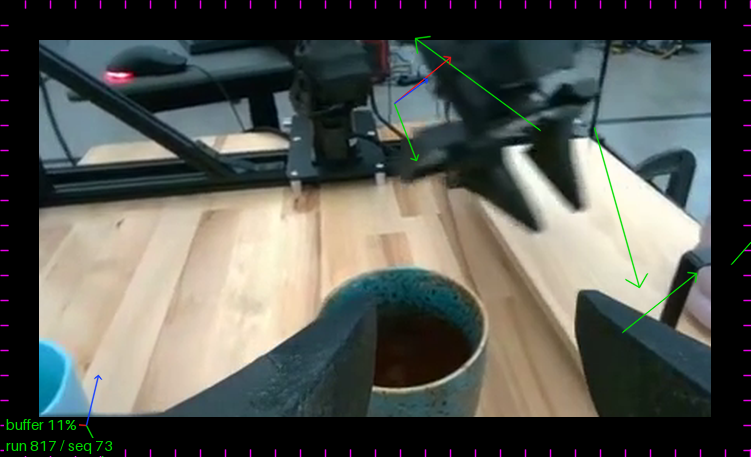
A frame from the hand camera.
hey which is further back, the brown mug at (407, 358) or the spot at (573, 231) The spot at (573, 231).
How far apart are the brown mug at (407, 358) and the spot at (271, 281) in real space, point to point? Around 8.3 in.
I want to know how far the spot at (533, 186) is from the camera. Around 21.4 in.
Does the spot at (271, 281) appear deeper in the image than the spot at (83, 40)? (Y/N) N.
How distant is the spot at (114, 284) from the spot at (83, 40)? Around 31.4 in.
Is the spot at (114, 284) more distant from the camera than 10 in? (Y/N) Y.
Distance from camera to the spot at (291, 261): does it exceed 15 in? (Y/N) Y.
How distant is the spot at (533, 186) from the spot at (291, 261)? Around 10.7 in.
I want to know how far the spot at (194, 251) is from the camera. Around 22.0 in.
